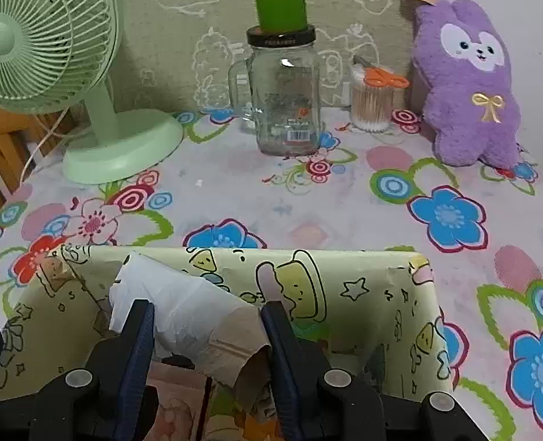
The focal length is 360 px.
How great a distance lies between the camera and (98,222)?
332mm

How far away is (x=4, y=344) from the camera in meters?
0.121

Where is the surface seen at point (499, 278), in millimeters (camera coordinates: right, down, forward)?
(195, 47, 252)

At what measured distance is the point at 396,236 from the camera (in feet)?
0.970

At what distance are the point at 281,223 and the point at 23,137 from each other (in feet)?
1.823

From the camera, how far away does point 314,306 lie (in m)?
0.169

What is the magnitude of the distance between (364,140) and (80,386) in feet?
1.324

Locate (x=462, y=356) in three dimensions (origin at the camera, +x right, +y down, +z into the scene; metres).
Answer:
(0.136, 0.091, 0.208)

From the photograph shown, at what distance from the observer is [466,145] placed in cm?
34.7

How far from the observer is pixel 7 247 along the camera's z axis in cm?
31.0

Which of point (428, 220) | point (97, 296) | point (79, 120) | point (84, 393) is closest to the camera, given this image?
point (84, 393)

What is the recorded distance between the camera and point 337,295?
6.44 inches

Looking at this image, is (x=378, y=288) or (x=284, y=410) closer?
(x=284, y=410)

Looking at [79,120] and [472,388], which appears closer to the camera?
[472,388]

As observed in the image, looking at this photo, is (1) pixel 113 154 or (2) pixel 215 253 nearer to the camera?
(2) pixel 215 253

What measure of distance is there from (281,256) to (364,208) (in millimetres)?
190

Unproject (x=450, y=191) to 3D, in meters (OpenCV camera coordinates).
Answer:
(0.188, -0.030, 0.336)

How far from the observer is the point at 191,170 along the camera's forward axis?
0.389 m

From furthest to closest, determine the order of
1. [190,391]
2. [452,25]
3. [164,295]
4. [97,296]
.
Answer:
[452,25], [97,296], [190,391], [164,295]

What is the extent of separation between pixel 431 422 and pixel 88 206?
0.377 m

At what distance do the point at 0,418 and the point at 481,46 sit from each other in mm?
485

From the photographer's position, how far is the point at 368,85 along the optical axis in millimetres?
362
